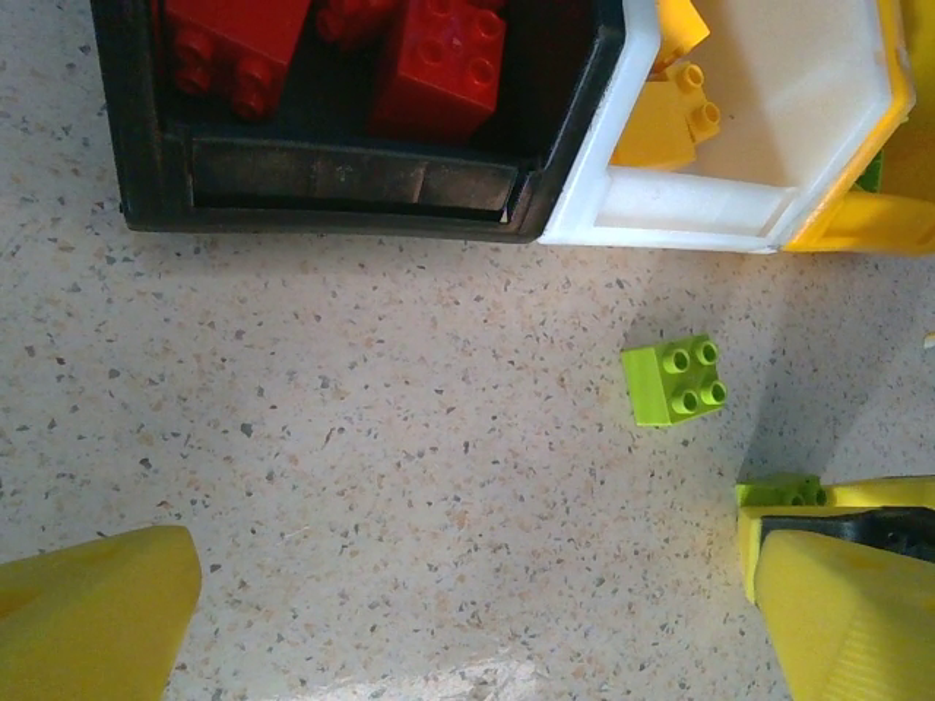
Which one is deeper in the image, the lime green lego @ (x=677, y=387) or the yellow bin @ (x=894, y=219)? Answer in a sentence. Of the yellow bin @ (x=894, y=219) and the lime green lego @ (x=677, y=387), the one with the larger depth is the yellow bin.
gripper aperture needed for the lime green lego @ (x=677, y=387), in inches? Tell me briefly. In reality, the lime green lego @ (x=677, y=387) is 1.4 in wide.
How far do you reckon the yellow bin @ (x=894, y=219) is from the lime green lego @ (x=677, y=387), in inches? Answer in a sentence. The real-world distance between the yellow bin @ (x=894, y=219) and the lime green lego @ (x=677, y=387) is approximately 5.7 in.
